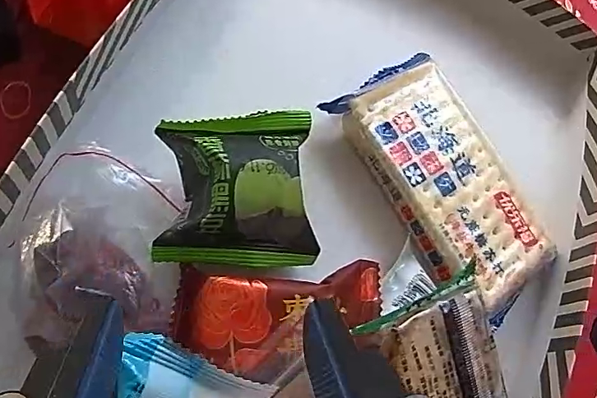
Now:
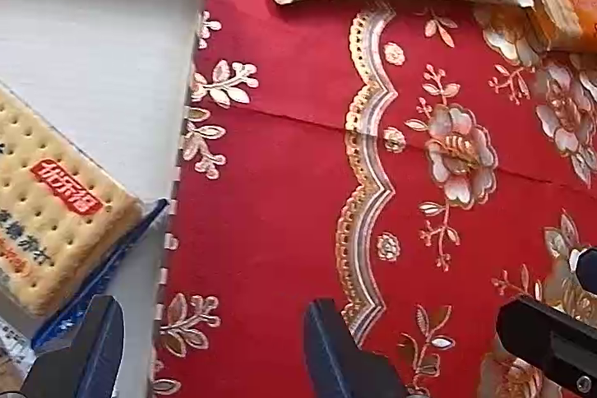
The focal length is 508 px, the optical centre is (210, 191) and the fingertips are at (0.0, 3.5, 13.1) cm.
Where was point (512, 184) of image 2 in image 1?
out of view
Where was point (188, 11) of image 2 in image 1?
[565, 112]
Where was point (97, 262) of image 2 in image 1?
[521, 283]
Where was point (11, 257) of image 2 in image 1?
[477, 261]
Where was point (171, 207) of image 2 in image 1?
[566, 259]
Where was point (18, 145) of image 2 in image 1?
[484, 171]
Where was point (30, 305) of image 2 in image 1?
[487, 304]
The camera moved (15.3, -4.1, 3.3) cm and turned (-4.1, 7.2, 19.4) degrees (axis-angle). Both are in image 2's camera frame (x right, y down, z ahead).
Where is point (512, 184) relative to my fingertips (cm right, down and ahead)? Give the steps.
Same point in image 1: out of view, so can't triangulate
Estimated depth ~ 22.3 cm
Right of the camera ~ 15.1 cm
Down from the camera ~ -0.3 cm
Offset = (right, down, depth) - fingertips = (15.1, -0.3, 22.3) - (0.0, 3.5, 13.1) = (15.1, -3.8, 9.2) cm
Between the fingers? no
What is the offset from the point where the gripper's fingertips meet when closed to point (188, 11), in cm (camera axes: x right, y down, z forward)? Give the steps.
Same point in image 1: (565, 112)
Lens distortion: too large to triangulate
Estimated depth ~ 22.1 cm
Right of the camera ~ -1.0 cm
Down from the camera ~ -8.2 cm
Offset = (right, down, depth) - fingertips = (-1.0, -8.2, 22.1) - (0.0, 3.5, 13.1) = (-1.0, -11.7, 9.0) cm
Between the fingers? no
